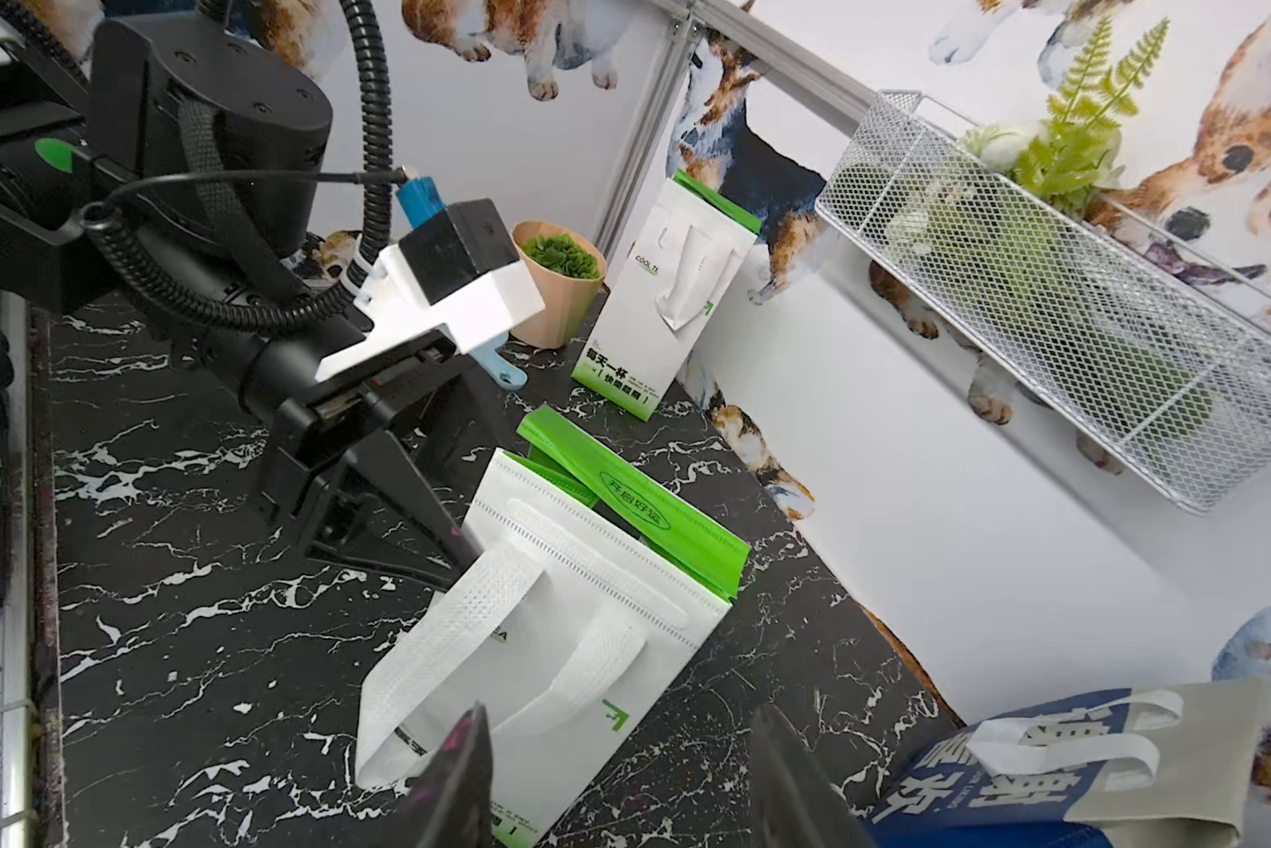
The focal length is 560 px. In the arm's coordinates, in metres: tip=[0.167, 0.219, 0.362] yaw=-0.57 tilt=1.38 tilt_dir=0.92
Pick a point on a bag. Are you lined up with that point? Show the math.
Bag: at (1075, 803)
Going straight down, the gripper lands: below the picture
Error right in the picture ≈ 0.356 m
Error up in the picture ≈ 0.088 m
Picture right, in the arm's axes = (cos(yaw), sin(yaw)) = (cos(-0.57), sin(-0.57)) = (0.842, -0.540)
Picture up, in the arm's axes = (-sin(yaw), cos(yaw)) = (0.540, 0.842)
Move = error right * picture right + error up * picture up = 0.356 * (0.842, -0.540) + 0.088 * (0.540, 0.842) = (0.347, -0.118) m
New position = tip + move = (0.167, 0.219) + (0.347, -0.118) = (0.514, 0.101) m
Length of the move = sqrt(0.347^2 + (-0.118)^2) = 0.367 m
Lined up (within 0.02 m)? 0.367 >= 0.02, so no
